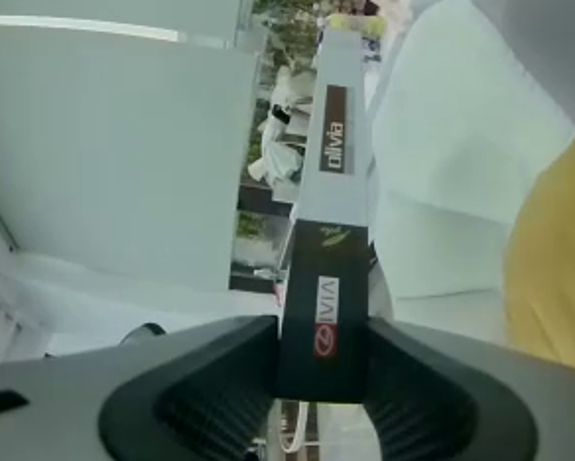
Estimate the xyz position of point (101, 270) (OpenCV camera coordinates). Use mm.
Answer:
(-1407, 339, 2132)

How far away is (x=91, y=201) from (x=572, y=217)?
199.2 cm

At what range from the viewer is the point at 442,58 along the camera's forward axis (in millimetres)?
434

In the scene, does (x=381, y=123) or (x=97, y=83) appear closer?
(x=381, y=123)

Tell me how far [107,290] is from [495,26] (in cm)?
254.6

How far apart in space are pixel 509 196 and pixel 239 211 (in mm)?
1302

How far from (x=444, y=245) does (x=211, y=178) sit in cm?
109.8

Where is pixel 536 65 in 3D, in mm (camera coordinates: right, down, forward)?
(377, -238, 310)

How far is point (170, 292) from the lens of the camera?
2.187 m

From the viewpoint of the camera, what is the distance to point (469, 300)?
550mm

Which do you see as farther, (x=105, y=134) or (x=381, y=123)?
(x=105, y=134)

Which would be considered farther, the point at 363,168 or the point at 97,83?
the point at 97,83

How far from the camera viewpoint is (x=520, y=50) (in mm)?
313

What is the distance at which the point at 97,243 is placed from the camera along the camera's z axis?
1.871 meters

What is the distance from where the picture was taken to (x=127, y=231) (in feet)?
5.720

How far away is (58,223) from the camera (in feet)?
5.748

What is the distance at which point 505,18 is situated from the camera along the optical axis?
29.9cm
